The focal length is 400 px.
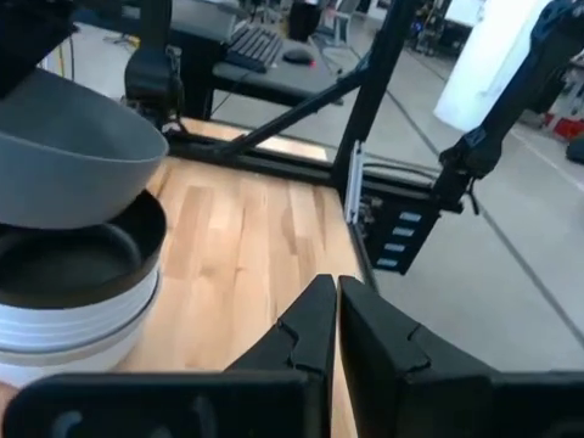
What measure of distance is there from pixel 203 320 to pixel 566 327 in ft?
6.58

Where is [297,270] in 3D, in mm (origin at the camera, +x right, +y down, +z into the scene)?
(8, 76, 576)

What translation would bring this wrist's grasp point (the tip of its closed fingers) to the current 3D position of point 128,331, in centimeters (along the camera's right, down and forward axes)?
(-15.4, 7.7, 23.1)

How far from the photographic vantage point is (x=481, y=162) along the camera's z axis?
2.452 ft

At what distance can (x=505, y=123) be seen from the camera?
2.364ft

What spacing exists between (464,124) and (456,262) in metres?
2.21

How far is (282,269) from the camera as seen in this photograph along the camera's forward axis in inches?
22.42

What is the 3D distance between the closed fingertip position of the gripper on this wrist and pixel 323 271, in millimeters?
482

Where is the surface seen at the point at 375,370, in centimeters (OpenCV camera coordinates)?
(1.5, 2.6, 6.8)

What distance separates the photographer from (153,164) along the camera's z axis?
0.27 metres

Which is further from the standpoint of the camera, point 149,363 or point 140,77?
point 140,77

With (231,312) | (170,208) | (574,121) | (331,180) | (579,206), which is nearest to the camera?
(231,312)

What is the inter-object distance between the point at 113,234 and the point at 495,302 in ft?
6.18

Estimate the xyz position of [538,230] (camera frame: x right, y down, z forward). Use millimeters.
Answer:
(1689, 79, 2646)

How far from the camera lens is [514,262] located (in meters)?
2.19

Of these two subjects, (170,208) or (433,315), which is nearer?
(170,208)

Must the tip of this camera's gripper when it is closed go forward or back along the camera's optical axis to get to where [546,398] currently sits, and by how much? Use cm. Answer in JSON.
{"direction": "back", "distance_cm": 7.5}

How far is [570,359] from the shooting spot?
1654mm

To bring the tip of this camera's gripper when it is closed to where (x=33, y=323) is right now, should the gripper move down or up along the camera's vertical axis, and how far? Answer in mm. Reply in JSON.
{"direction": "down", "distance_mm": 54}

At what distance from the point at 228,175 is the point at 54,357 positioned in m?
0.47

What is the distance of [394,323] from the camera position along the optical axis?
0.244 ft

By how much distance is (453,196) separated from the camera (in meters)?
0.79

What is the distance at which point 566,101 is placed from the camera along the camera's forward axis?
416.8 centimetres

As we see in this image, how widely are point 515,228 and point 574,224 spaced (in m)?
0.76

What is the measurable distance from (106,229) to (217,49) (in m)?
0.78

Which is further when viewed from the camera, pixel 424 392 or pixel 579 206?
pixel 579 206

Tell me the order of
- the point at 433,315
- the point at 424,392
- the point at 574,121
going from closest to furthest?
the point at 424,392 < the point at 433,315 < the point at 574,121
